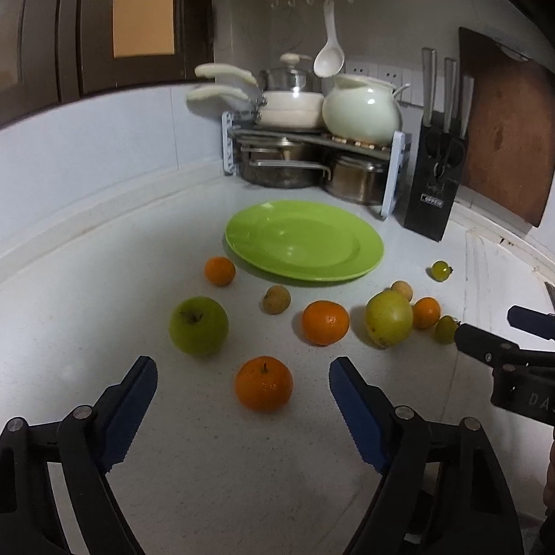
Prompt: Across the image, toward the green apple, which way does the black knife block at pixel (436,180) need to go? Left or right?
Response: left

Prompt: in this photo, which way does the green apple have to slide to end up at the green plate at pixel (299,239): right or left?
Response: right

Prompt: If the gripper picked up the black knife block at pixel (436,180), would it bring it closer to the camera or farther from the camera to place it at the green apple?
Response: closer

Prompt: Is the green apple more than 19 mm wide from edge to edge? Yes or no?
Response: yes

